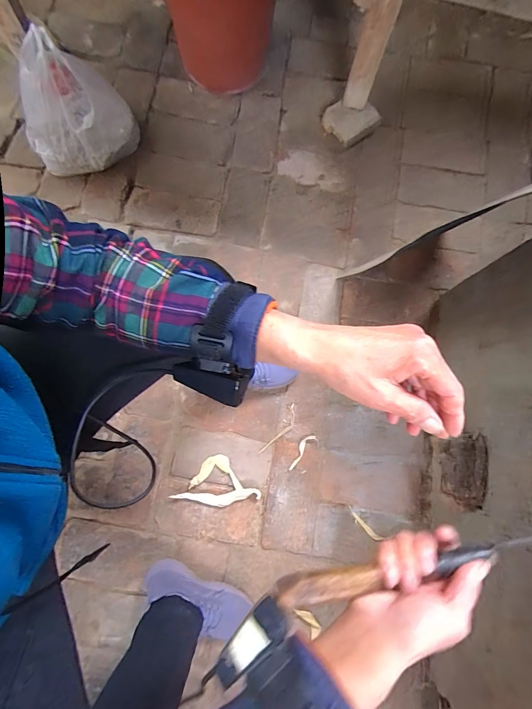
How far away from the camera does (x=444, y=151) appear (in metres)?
0.987

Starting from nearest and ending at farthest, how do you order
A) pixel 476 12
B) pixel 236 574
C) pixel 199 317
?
pixel 199 317, pixel 236 574, pixel 476 12

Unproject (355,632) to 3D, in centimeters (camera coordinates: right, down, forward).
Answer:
(7.2, 22.6, 27.8)

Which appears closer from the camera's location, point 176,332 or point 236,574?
point 176,332

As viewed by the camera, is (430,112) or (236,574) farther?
(430,112)

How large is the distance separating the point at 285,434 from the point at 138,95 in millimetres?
1050

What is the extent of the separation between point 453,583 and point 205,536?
0.587 m

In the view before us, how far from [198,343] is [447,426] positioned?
0.703ft

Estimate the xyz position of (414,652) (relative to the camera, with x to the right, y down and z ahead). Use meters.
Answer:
(0.112, 0.225, 0.260)

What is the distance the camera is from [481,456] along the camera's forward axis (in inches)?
25.68

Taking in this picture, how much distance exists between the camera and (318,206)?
957 mm

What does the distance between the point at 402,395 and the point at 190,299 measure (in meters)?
0.184

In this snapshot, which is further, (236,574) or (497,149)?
(497,149)

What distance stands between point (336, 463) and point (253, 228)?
0.634 m

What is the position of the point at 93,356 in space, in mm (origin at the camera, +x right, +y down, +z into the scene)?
(-181, 2, 359)

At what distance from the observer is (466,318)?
0.785 meters

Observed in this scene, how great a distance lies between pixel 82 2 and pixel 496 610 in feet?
6.007

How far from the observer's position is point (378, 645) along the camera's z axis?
0.265m

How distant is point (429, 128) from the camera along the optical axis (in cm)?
99.8

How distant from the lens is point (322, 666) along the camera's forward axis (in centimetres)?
26.4

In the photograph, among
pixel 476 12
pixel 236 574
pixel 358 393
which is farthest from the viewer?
pixel 476 12

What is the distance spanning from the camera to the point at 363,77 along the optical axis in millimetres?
850

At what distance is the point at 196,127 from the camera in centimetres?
98.0
